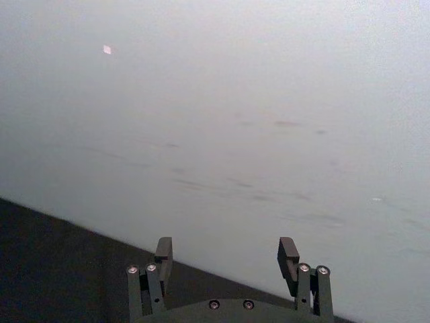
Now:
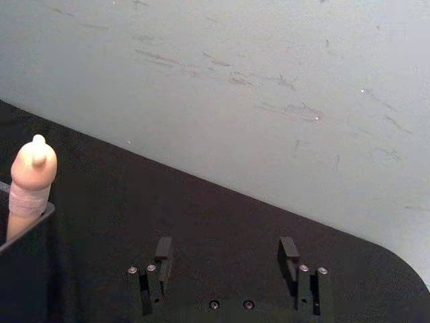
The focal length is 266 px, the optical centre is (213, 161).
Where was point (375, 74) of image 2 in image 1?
[384, 184]
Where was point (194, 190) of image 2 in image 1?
[234, 298]
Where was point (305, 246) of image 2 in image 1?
out of view
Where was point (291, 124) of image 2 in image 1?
[316, 231]
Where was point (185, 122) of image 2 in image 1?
[220, 232]
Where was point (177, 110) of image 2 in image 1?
[212, 223]
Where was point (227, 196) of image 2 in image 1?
[266, 301]
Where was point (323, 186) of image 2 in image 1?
[360, 286]
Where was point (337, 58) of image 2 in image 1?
[346, 174]
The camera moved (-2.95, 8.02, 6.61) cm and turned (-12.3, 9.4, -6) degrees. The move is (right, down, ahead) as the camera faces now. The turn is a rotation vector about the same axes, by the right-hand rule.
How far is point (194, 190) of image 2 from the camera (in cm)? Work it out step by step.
In image 1: (234, 298)
Lens distortion: small
Without the rotation = (234, 298) rotated by (12.3, -9.4, 6) degrees = (180, 232)
Shift in y = 232 - 190 = 42 px
Pixels from centre = 232 - 161 = 71 px
Depth = (focal length · move down - pixels from centre · move ahead) / shift = (266 · 8.02 - 71 · 6.61) / 42 = (2133.32 - 469.31) / 42 = 1664.01 / 42 = 39.6 cm
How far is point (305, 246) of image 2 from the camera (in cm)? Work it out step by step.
In image 1: out of view, so can't triangulate
Estimated depth ≈ 36.5 cm
